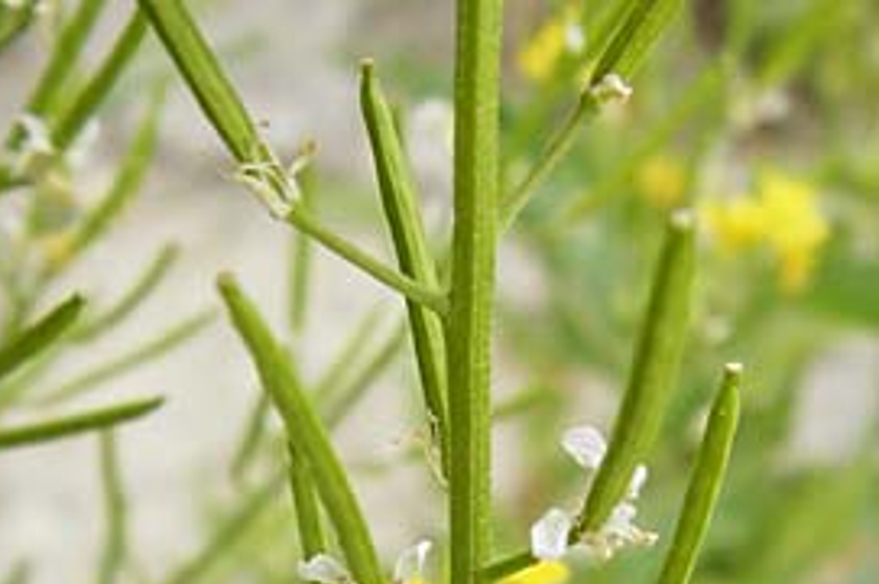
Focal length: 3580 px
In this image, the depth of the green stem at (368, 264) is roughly 193 mm.
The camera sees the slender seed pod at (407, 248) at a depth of 201 mm.
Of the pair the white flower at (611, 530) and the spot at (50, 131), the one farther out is the spot at (50, 131).
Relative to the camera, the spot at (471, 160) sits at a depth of 188 mm.
